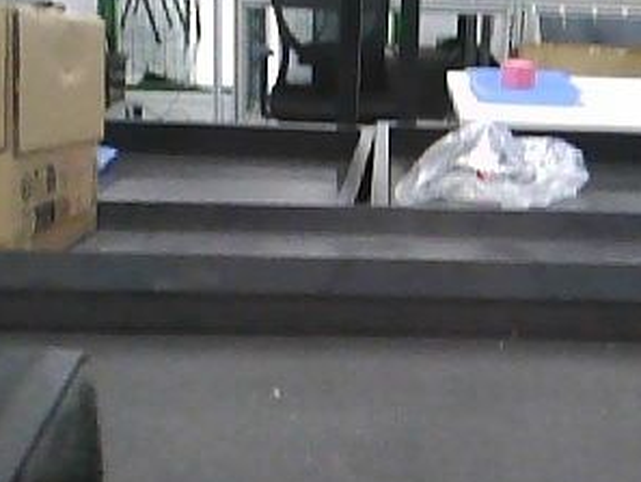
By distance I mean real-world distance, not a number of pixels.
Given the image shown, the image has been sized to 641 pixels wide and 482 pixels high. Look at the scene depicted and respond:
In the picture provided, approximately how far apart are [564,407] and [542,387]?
1.38 inches

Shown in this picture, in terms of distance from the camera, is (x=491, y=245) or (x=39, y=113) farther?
(x=491, y=245)

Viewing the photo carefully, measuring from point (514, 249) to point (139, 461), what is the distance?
0.516 metres

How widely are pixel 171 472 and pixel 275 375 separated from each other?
6.14 inches

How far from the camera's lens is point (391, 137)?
1.763 metres

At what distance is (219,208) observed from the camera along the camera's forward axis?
1.238 m

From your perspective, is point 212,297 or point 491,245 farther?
point 491,245

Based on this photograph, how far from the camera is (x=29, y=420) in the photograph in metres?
0.101

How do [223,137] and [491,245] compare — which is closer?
[491,245]

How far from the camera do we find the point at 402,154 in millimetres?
1783

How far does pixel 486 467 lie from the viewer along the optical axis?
0.768 m

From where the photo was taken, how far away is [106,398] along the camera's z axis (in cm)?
86.1

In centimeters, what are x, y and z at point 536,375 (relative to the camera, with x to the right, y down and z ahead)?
(18.1, 11.3, 90.0)

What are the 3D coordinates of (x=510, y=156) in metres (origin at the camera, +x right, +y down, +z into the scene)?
(0.294, -0.129, 1.640)

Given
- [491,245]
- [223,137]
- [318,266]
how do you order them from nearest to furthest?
[318,266], [491,245], [223,137]

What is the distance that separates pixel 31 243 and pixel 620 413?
1.832ft

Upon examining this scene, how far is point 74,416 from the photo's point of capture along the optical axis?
10.7 centimetres

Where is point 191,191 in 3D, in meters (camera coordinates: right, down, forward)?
(-0.187, -0.074, 1.588)

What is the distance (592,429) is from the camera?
81.4 centimetres

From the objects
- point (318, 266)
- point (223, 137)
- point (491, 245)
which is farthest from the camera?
point (223, 137)

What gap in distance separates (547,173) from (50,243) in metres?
0.812

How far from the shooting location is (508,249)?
1.152 meters

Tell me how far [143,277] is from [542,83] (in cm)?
142.6
